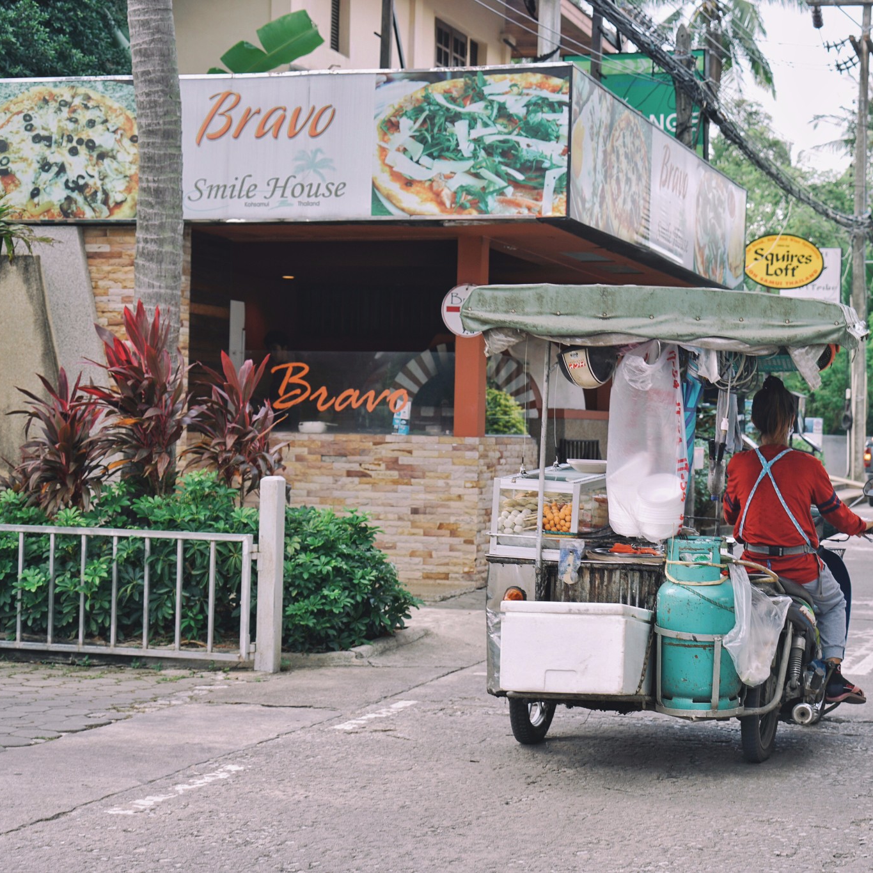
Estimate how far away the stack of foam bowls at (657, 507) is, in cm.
635.2
